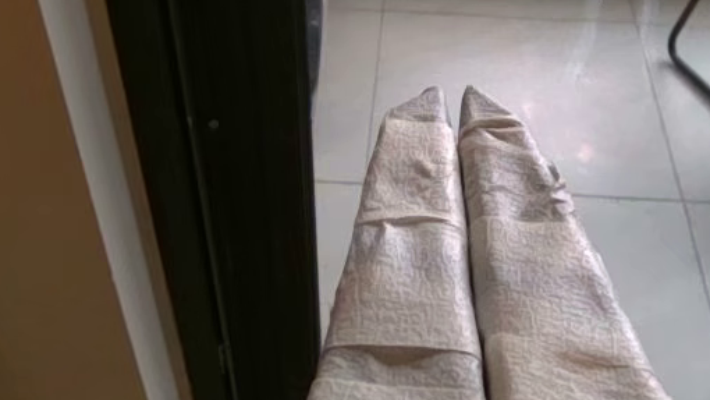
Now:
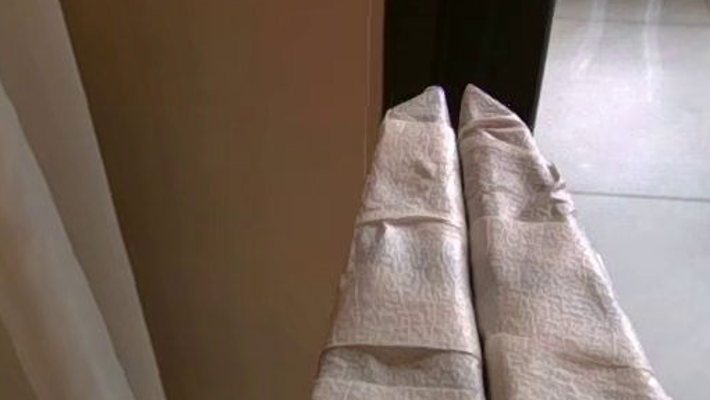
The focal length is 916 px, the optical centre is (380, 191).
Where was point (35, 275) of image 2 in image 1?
out of view
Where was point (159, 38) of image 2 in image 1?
out of view
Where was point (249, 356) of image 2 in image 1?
[17, 349]
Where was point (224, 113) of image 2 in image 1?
out of view
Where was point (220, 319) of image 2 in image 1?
out of view
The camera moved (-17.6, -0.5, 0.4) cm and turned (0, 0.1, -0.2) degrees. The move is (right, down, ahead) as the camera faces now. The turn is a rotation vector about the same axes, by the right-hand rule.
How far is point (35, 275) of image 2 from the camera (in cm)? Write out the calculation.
Same point in image 1: out of view, so can't triangulate
Estimated depth ≈ 43.6 cm
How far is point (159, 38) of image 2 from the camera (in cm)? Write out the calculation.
Same point in image 1: out of view, so can't triangulate
Estimated depth ≈ 48.9 cm
